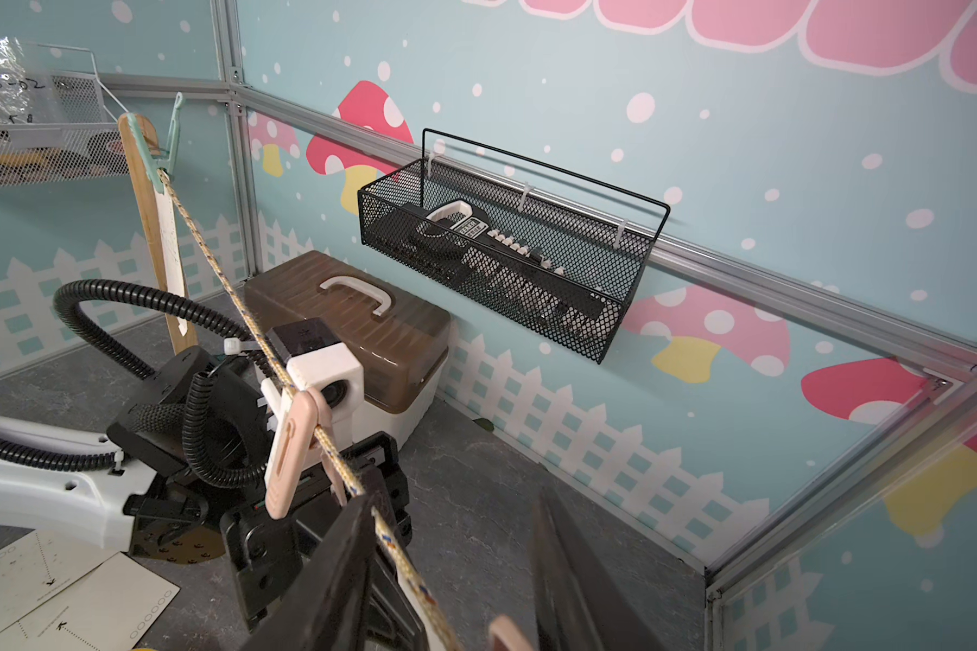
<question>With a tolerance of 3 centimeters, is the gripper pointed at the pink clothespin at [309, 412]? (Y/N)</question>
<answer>N.</answer>
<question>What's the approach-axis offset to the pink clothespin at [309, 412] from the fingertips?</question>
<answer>Close to 6.5 centimeters.</answer>
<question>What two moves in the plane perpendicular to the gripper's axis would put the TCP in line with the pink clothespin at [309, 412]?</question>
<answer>You'd move 6.3 centimeters left and 2.1 centimeters down.</answer>
